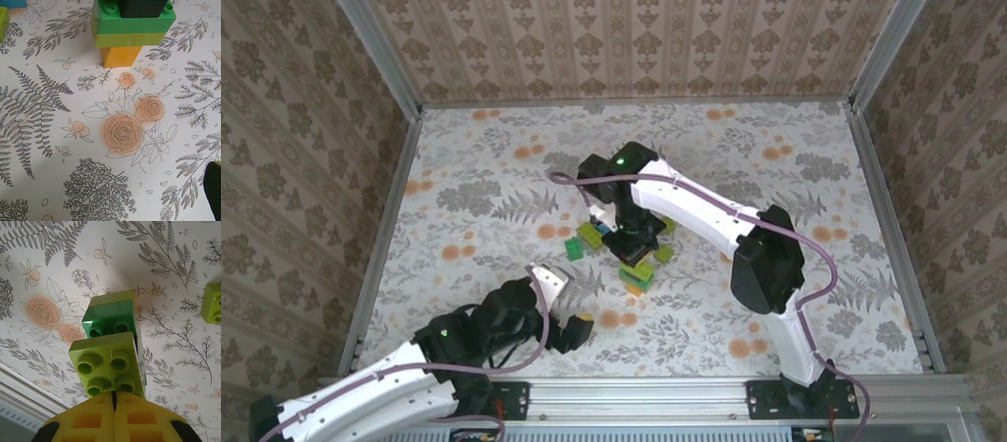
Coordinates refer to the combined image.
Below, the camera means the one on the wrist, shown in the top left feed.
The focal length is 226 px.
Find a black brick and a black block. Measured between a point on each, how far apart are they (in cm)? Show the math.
Black brick: at (142, 7), depth ~ 16.6 cm
Black block: at (133, 15), depth ~ 17.3 cm
Difference across the image ~ 0.6 cm
Depth difference = 17.3 - 16.6 = 0.7 cm
Straight-line distance = sqrt(difference across the image**2 + depth difference**2) = sqrt(0.6**2 + 0.7**2) = 0.9 cm
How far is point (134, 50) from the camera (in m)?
0.22
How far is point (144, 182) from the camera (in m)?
0.20
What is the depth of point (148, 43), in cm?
20.4
